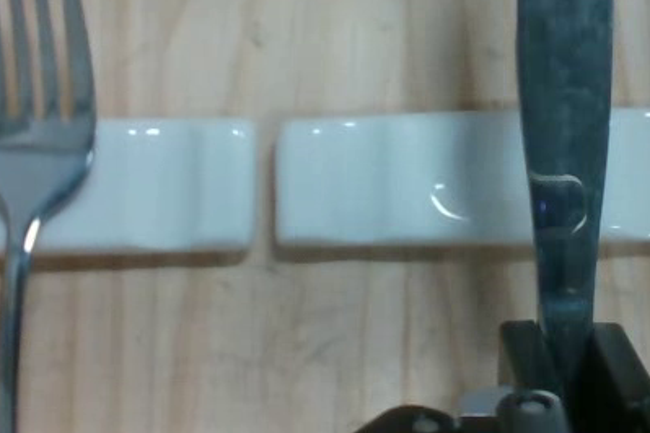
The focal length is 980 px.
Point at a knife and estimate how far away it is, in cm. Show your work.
Position in the image: (564, 54)
Opposite edges: (522, 114), (609, 116)
Size in the image = √((609 − 522)² + (116 − 114)²) = 87 px
Real size ≈ 1.6 cm
Depth = focal length × real size ÷ size in the image = 980 × 1.6 ÷ 87 = 18.0 cm
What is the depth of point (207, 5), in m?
0.27
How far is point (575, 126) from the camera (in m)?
0.18
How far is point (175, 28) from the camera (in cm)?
26.6
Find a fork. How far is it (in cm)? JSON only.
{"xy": [28, 152], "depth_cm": 24.7}
